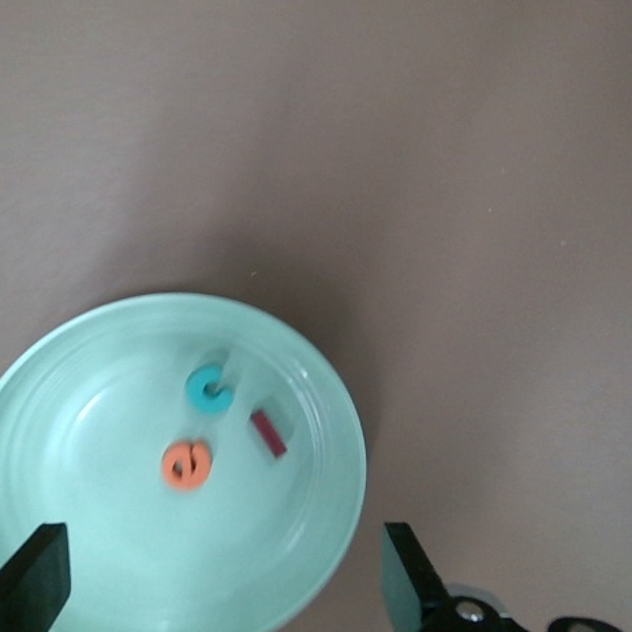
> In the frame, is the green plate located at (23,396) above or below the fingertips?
above
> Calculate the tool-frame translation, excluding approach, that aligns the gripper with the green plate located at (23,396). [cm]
10.4 centimeters left and 2.4 centimeters up
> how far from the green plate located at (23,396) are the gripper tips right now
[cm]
14.1 centimeters
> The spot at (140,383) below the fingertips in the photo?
no
